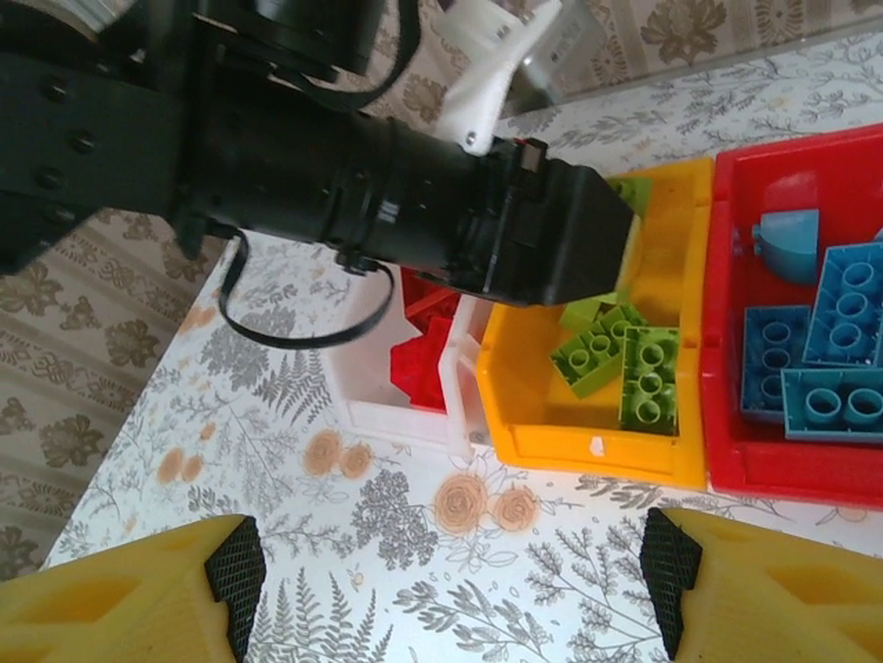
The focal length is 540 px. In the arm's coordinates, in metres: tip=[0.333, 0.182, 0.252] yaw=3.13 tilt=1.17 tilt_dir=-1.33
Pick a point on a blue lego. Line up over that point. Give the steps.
Blue lego: pixel (774, 328)
Where the gripper would land: below the image
Offset right in the image ≈ 0.086 m
Offset up in the image ≈ 0.149 m
Image right, in the arm's axes = (cos(yaw), sin(yaw)) = (cos(3.13), sin(3.13)) = (-1.000, 0.012)
Image up, in the arm's axes = (-sin(yaw), cos(yaw)) = (-0.012, -1.000)
Move = offset right × image right + offset up × image up = 0.086 × (-1.000, 0.012) + 0.149 × (-0.012, -1.000) = (-0.088, -0.148) m
Goal = tip + move = (0.333, 0.182) + (-0.088, -0.148) = (0.245, 0.034) m
Length of the move = √((-0.088)² + (-0.148)²) = 0.172 m
Lined up to begin with (within 0.02 m)? 0.172 ≥ 0.02, so no
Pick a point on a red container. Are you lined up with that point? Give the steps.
Red container: pixel (829, 173)
Where the gripper would land: below the image
Offset right in the image ≈ 0.138 m
Offset up in the image ≈ 0.209 m
Image right, in the arm's axes = (cos(yaw), sin(yaw)) = (cos(3.13), sin(3.13)) = (-1.000, 0.012)
Image up, in the arm's axes = (-sin(yaw), cos(yaw)) = (-0.012, -1.000)
Move = offset right × image right + offset up × image up = 0.138 × (-1.000, 0.012) + 0.209 × (-0.012, -1.000) = (-0.141, -0.207) m
Goal = tip + move = (0.333, 0.182) + (-0.141, -0.207) = (0.192, -0.025) m
Length of the move = √((-0.141)² + (-0.207)²) = 0.250 m
Lined up (within 0.02 m)? 0.250 ≥ 0.02, so no
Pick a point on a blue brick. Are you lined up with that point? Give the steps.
Blue brick: pixel (832, 404)
Where the gripper would land: below the image
Offset right in the image ≈ 0.092 m
Offset up in the image ≈ 0.093 m
Image right, in the arm's axes = (cos(yaw), sin(yaw)) = (cos(3.13), sin(3.13)) = (-1.000, 0.012)
Image up, in the arm's axes = (-sin(yaw), cos(yaw)) = (-0.012, -1.000)
Move = offset right × image right + offset up × image up = 0.092 × (-1.000, 0.012) + 0.093 × (-0.012, -1.000) = (-0.093, -0.092) m
Goal = tip + move = (0.333, 0.182) + (-0.093, -0.092) = (0.240, 0.090) m
Length of the move = √((-0.093)² + (-0.092)²) = 0.131 m
Lined up (within 0.02 m)? 0.131 ≥ 0.02, so no
